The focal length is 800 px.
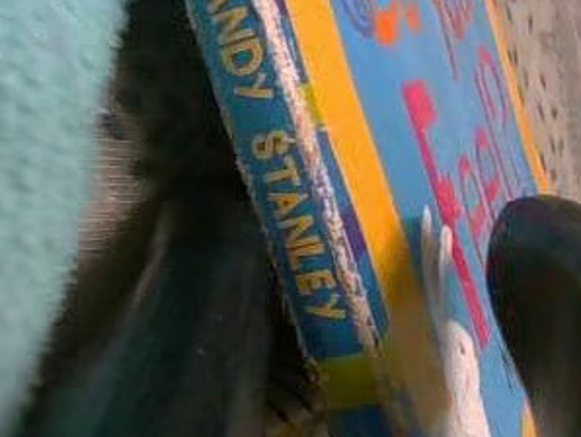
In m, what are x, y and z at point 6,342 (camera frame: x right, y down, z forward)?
(-0.022, 0.010, 0.064)

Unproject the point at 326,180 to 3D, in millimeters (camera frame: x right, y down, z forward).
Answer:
(4, -4, 79)

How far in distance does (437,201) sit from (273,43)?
2.37 inches

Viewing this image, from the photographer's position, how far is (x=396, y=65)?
124 mm

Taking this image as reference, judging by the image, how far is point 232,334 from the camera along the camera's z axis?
0.069 meters

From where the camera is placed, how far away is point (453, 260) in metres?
0.126

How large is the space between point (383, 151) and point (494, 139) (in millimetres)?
87

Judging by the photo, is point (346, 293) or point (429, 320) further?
point (429, 320)

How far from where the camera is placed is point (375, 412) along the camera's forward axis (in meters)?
0.083

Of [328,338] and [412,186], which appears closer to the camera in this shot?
[328,338]

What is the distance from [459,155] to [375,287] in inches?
2.62

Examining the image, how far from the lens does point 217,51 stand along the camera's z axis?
0.074 m

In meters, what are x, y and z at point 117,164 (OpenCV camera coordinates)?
(-0.018, -0.006, 0.083)

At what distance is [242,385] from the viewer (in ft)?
0.224

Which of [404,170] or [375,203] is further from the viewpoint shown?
[404,170]

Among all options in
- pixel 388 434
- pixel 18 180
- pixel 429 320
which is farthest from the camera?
pixel 429 320

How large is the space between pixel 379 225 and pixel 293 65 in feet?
0.081

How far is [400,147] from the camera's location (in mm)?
115

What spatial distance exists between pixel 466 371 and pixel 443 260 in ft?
0.055

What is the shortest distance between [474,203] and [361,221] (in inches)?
2.56

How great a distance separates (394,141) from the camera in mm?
113

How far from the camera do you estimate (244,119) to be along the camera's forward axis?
0.076 meters

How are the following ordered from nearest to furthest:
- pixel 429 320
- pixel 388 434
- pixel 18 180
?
pixel 18 180 → pixel 388 434 → pixel 429 320
